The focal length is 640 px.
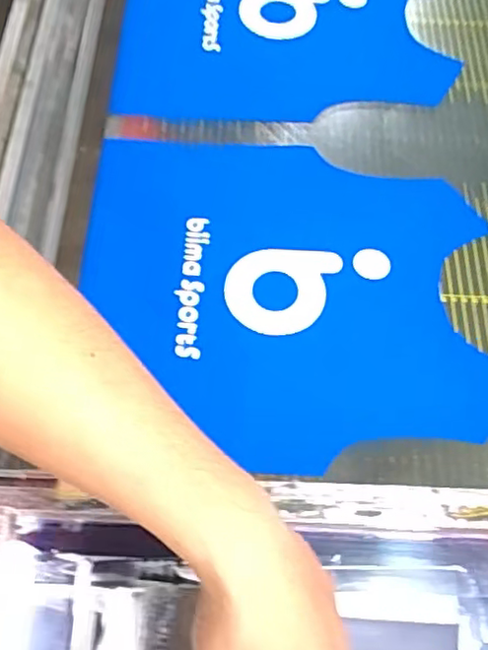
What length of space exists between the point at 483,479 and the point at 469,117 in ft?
1.38

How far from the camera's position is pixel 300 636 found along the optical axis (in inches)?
11.94

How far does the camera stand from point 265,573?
0.972 feet

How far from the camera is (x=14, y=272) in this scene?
26.3cm

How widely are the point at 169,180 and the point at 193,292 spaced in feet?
0.47

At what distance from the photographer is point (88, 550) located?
1.590 ft

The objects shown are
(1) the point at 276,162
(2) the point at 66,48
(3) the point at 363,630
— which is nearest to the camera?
(3) the point at 363,630

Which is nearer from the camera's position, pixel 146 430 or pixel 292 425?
pixel 146 430

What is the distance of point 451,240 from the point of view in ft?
2.10

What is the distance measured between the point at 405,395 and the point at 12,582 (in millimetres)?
349

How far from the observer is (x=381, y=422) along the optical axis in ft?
1.78

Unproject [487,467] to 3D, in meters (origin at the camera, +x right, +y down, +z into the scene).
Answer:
(0.202, 0.119, 0.525)

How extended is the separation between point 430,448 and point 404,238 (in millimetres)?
217

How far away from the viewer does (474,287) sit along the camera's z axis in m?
0.62

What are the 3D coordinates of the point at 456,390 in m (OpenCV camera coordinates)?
(0.188, 0.058, 0.559)

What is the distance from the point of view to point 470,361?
1.893ft

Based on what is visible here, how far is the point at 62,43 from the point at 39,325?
0.61 meters

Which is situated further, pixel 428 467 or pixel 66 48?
pixel 66 48

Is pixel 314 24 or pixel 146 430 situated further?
pixel 314 24

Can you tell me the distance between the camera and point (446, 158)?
700 mm

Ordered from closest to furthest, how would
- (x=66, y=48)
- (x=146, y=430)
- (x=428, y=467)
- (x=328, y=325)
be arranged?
(x=146, y=430) → (x=428, y=467) → (x=328, y=325) → (x=66, y=48)

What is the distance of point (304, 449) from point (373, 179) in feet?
1.03

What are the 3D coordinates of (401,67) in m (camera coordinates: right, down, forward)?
(0.203, -0.331, 0.829)
